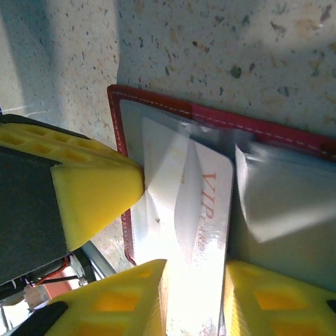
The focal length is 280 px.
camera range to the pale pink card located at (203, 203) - 91 mm
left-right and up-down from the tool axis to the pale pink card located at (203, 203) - right: 3 mm; up: 22 mm
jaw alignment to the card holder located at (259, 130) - right: 17 mm; up: 50 mm
